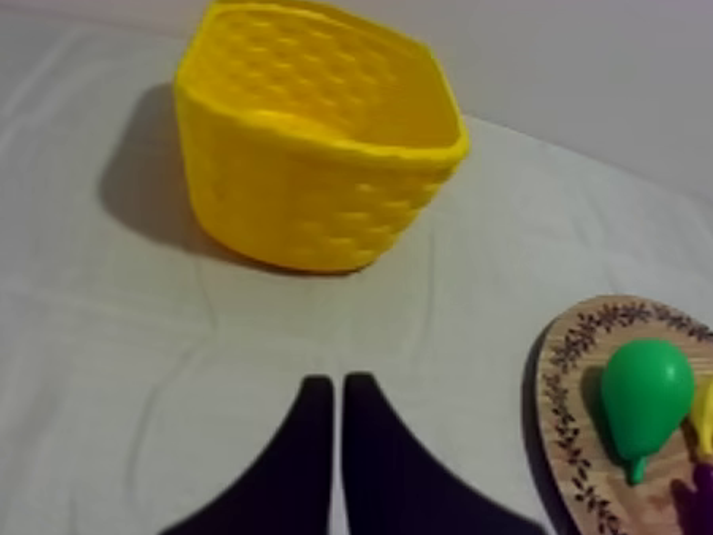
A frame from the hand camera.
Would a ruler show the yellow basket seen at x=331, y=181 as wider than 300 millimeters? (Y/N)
N.

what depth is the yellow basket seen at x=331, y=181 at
354 millimeters.

